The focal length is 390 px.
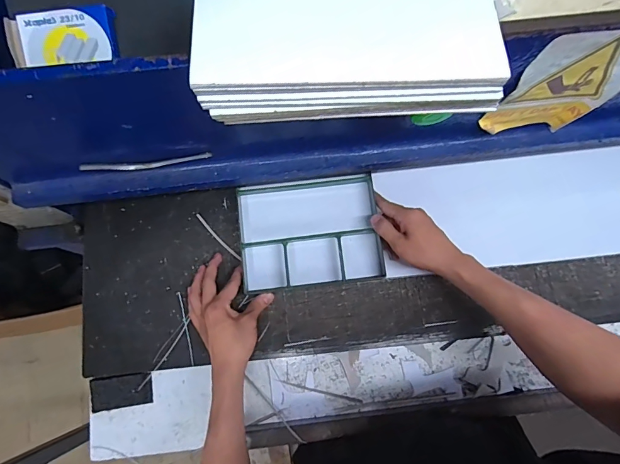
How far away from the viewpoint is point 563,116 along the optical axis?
45.6cm

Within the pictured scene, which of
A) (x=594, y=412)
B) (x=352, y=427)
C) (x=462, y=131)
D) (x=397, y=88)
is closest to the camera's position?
(x=397, y=88)

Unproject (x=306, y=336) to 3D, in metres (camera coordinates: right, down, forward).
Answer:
(-0.006, 0.152, 0.572)

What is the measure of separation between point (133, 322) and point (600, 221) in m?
1.322

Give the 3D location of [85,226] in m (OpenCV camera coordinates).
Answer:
(-0.351, -0.008, 0.614)

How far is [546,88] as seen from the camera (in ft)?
1.293

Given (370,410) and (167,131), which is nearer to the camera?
(167,131)

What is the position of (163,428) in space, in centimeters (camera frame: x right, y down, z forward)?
(-21.6, 29.0, 57.8)

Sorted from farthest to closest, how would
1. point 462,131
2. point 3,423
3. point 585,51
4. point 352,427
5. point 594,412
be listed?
point 3,423, point 352,427, point 462,131, point 594,412, point 585,51

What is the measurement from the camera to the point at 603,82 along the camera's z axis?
1.293ft

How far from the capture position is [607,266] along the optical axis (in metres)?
0.591

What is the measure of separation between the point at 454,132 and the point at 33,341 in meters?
1.767

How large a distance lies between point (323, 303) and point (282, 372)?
12.1 cm

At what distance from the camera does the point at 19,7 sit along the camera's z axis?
34.3cm

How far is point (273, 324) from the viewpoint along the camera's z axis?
57.5 cm

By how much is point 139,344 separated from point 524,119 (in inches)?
23.51

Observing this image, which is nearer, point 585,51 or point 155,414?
point 585,51

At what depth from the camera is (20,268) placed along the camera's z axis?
1353mm

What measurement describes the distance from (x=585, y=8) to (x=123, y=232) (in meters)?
0.621

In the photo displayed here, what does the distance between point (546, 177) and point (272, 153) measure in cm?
114.0

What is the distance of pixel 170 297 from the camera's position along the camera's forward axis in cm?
58.7

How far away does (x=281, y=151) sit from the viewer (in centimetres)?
48.3

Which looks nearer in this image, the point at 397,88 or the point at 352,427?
the point at 397,88
